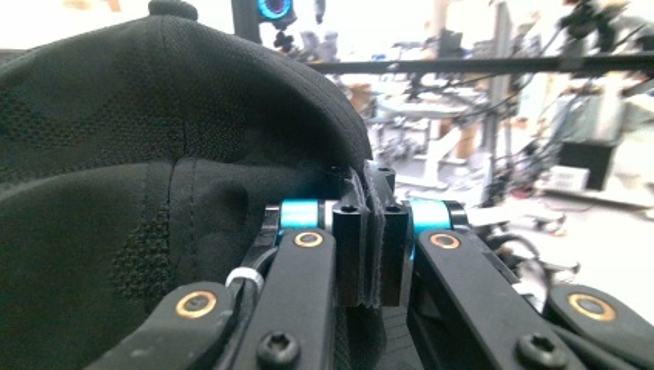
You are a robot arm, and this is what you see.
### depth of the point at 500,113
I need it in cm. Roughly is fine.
Around 156 cm.

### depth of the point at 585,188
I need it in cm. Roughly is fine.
Around 268 cm.

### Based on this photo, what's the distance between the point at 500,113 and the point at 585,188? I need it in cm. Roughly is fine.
Around 174 cm.

